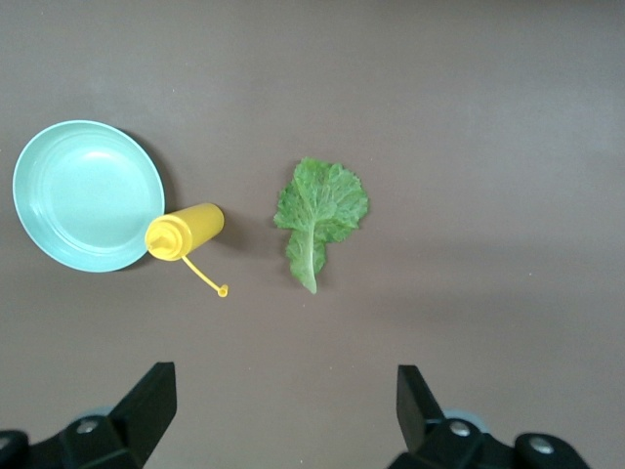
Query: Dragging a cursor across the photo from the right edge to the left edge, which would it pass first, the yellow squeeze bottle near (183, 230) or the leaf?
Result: the leaf
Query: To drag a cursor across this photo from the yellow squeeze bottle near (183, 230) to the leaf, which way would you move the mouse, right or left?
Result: right
